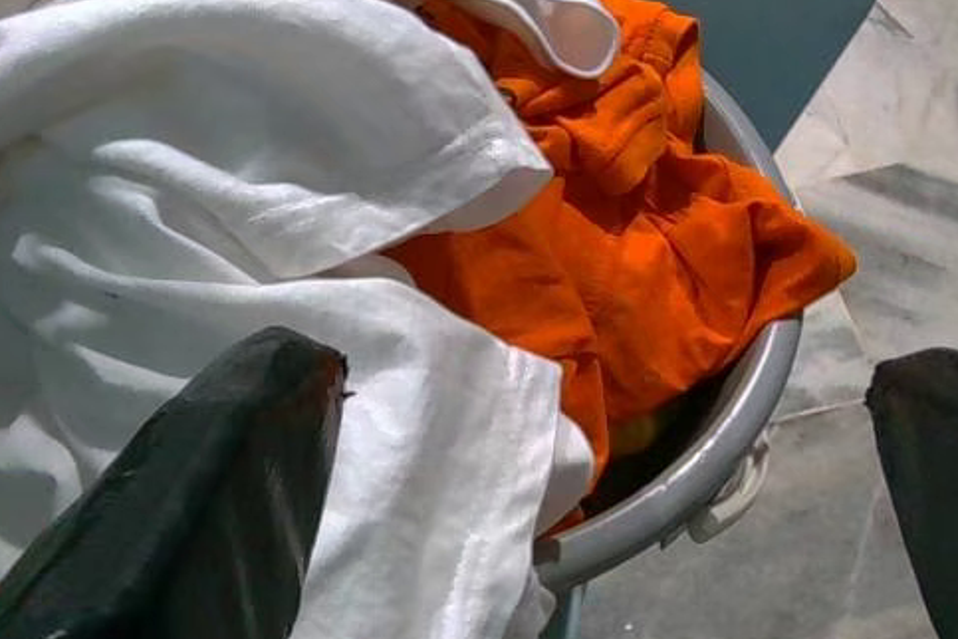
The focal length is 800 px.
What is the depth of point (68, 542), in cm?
6.1
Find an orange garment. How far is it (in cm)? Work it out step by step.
Location: (641, 243)
Opposite edges: (429, 0), (726, 361)
Apparent size = sqrt((726 - 429)^2 + (361 - 0)^2) = 467 px
Real size ≈ 17.1 cm
Distance from the camera = focal length * real size / apparent size = 800 * 17.1 / 467 = 29.3 cm
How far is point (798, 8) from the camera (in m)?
0.411
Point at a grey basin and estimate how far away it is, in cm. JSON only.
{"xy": [732, 413], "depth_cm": 28.1}
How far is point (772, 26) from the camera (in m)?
0.421
